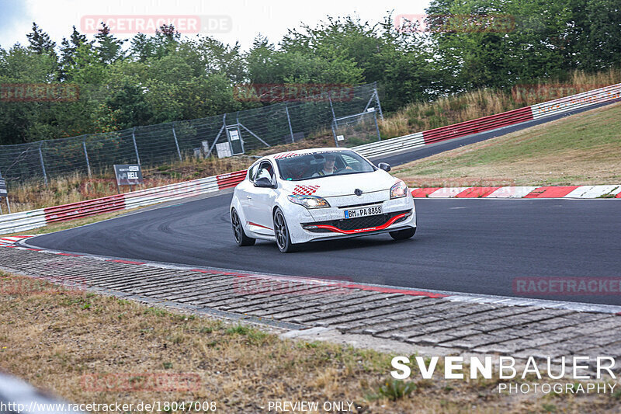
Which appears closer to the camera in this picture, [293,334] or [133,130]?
[293,334]

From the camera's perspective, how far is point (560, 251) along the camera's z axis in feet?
27.1

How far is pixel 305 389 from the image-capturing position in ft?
12.9

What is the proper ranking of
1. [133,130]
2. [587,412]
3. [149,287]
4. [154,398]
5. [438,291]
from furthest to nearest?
1. [133,130]
2. [149,287]
3. [438,291]
4. [154,398]
5. [587,412]

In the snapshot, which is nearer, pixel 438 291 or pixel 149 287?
pixel 438 291

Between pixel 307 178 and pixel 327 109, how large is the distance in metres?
30.2

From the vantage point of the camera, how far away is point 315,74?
50188mm

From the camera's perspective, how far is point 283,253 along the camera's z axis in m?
10.9

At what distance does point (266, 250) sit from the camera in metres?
11.7

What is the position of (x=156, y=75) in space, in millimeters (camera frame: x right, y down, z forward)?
(-11426, -9728, 51719)

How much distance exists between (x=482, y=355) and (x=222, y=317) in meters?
2.74

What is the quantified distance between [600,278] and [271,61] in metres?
45.2

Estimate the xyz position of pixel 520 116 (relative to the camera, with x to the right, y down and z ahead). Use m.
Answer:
(12.51, -5.37, 41.56)

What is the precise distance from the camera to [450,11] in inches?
2087

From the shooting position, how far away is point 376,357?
4.35 meters

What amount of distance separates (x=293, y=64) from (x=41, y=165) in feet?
68.2

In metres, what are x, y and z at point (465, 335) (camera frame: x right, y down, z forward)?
(1.08, 0.89, 4.85)

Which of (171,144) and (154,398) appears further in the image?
(171,144)

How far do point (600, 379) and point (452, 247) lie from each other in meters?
5.91

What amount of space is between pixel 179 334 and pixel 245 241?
7148 mm

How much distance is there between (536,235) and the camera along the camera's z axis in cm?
960

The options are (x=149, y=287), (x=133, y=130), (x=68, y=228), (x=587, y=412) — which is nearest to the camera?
(x=587, y=412)

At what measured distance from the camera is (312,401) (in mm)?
3715
